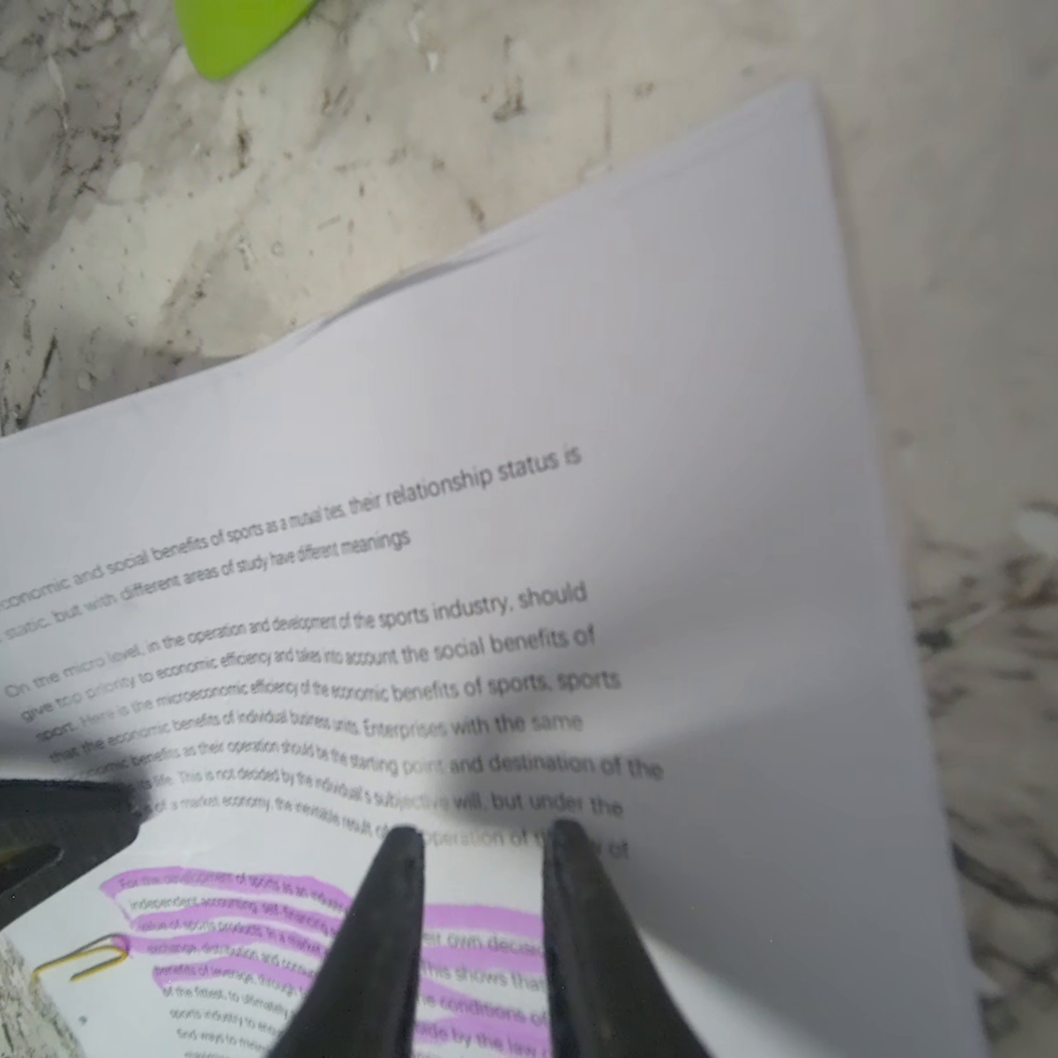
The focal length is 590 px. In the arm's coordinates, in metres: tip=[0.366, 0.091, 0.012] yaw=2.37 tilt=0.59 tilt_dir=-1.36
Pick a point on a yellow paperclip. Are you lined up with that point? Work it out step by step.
Yellow paperclip: at (83, 952)
Spot straight below the gripper: (488, 838)
Error right in the image ≈ -0.142 m
Error up in the image ≈ -0.086 m
Image right, in the arm's axes = (cos(yaw), sin(yaw)) = (cos(2.37), sin(2.37)) = (-0.717, 0.697)
Image up, in the arm's axes = (-sin(yaw), cos(yaw)) = (-0.697, -0.717)
Move = error right × image right + error up × image up = -0.142 × (-0.717, 0.697) + (-0.086) × (-0.697, -0.717) = (0.162, -0.037) m
Target = tip + move = (0.366, 0.091) + (0.162, -0.037) = (0.528, 0.054) m
Distance to move = √(0.162² + (-0.037)²) = 0.166 m
Lined up (within 0.02 m)? 0.166 ≥ 0.02, so no
